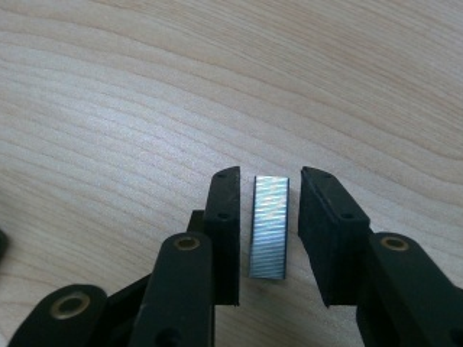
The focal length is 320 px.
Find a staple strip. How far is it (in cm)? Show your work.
Pixel: (269, 227)
Endpoints: (266, 278), (272, 177)
Size in the image = √((272 - 266)² + (278 - 177)²) = 101 px
Real size ≈ 3.4 cm
Depth = focal length · real size / size in the image = 320 · 3.4 / 101 = 10.8 cm
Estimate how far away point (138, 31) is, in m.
0.142
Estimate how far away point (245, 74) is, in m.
0.136
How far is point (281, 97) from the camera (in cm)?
13.3
